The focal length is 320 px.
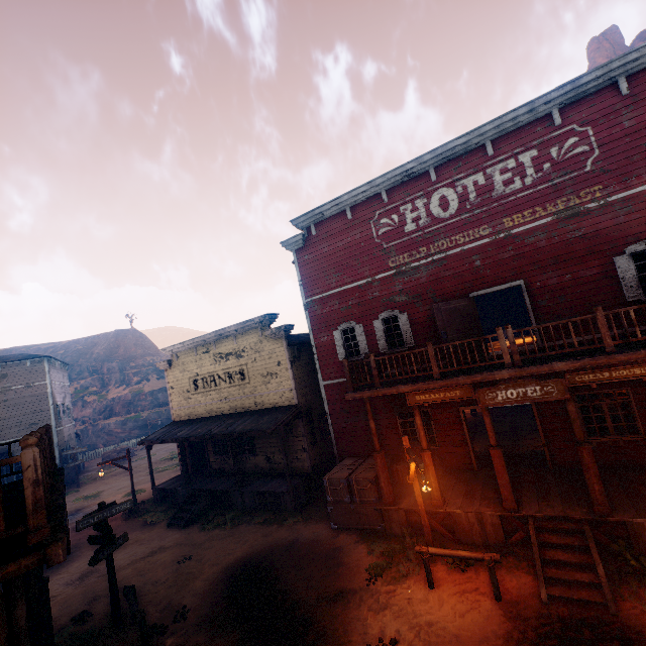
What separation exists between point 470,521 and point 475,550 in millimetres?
716

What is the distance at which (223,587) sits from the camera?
388 inches

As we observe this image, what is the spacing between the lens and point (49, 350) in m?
65.7

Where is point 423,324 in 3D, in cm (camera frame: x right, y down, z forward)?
(397, 6, 1277)

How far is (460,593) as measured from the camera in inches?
305

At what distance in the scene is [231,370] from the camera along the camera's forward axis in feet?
59.1

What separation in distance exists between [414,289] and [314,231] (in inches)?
216

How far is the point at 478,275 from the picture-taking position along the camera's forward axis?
11.7m

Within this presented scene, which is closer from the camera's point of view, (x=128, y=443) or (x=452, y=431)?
(x=452, y=431)

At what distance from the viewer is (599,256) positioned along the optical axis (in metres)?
10.0

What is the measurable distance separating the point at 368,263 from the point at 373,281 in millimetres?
786

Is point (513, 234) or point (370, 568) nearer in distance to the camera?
point (370, 568)

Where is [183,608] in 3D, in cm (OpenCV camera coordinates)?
(-402, 821, 930)

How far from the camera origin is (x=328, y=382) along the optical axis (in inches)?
590

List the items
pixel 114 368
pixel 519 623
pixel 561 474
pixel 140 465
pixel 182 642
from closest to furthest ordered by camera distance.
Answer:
1. pixel 519 623
2. pixel 182 642
3. pixel 561 474
4. pixel 140 465
5. pixel 114 368

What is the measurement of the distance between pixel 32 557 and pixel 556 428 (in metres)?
13.0

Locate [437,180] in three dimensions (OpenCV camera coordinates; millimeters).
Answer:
(4406, -5493, 12422)

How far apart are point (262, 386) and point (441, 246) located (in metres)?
10.9

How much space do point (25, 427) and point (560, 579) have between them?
3431 cm

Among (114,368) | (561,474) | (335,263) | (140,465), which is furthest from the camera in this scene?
(114,368)

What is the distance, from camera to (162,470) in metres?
26.5

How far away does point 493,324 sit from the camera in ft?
72.5

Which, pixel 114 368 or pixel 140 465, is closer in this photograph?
pixel 140 465
